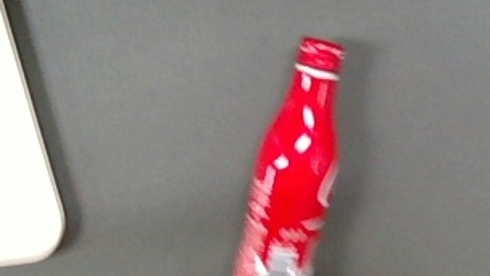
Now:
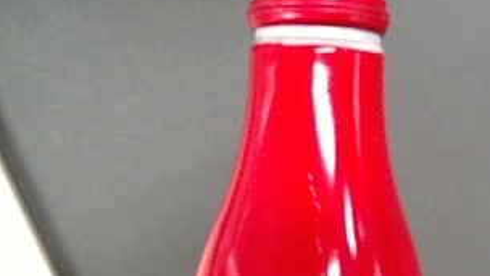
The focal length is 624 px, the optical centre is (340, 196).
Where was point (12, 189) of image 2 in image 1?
[34, 115]
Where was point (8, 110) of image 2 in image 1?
[41, 47]
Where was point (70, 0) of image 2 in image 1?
out of view
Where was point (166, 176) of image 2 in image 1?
[165, 127]
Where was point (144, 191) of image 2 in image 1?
[144, 136]
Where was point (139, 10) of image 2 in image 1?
out of view
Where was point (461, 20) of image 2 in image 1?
[440, 34]
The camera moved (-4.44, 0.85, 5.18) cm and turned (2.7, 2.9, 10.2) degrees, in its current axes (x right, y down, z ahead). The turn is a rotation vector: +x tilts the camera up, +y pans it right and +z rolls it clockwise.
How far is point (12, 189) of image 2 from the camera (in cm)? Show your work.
Match in image 1: (34, 115)
Lens distortion: small
Without the rotation = (34, 115) rotated by (-2.7, -2.9, -10.2) degrees = (-12, 202)
Parallax in x = -12 − 12 = -24 px
Pixels from centre = -12 − 340 = -352 px
Depth = (focal length × move right − pixels from centre × move ahead) ÷ parallax = (624 × (-4.44) − (-352) × 5.18) ÷ (-24) = (-2770.56 − (-1823.36)) ÷ (-24) = -947.2 ÷ (-24) = 39.5 cm
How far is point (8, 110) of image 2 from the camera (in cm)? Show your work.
Match in image 1: (41, 47)
Lens distortion: small
Without the rotation = (41, 47) rotated by (-2.7, -2.9, -10.2) degrees = (-16, 133)
Parallax in x = -16 − 8 = -24 px
Pixels from centre = -16 − 340 = -356 px
Depth = (focal length × move right − pixels from centre × move ahead) ÷ parallax = (624 × (-4.44) − (-356) × 5.18) ÷ (-24) = (-2770.56 − (-1844.08)) ÷ (-24) = -926.48 ÷ (-24) = 38.6 cm
